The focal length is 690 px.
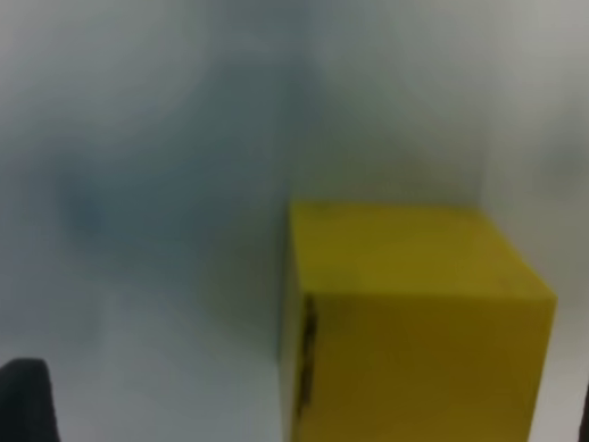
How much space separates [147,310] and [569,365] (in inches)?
3.93

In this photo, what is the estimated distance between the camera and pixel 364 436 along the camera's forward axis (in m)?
0.117

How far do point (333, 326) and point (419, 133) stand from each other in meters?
0.051

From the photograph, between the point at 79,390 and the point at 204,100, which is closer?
the point at 204,100

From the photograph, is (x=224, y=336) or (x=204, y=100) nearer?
(x=204, y=100)

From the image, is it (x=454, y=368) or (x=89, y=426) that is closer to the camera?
(x=454, y=368)

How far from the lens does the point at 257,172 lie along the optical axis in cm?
14.1

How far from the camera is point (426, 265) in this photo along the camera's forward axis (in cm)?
12.1

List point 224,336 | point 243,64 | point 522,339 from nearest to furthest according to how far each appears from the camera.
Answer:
point 522,339 → point 243,64 → point 224,336

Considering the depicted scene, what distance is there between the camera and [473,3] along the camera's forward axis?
13.3cm

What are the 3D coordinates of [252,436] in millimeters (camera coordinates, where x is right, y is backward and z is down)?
(-10, -167, 52)

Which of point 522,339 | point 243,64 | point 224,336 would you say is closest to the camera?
point 522,339

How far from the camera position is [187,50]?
133 mm

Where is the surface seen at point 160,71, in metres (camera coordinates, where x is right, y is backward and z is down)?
(-0.026, -0.134, -0.029)

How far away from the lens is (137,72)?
13.4cm

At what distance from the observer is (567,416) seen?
170 mm

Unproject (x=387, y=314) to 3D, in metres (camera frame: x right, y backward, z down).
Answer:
(0.015, -0.110, 0.015)

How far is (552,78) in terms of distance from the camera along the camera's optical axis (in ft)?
0.457

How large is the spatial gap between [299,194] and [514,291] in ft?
0.164

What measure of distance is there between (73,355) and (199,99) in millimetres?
65

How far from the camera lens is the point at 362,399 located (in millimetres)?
114

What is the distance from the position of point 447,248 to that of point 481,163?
2.6 cm

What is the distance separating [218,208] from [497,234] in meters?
0.057
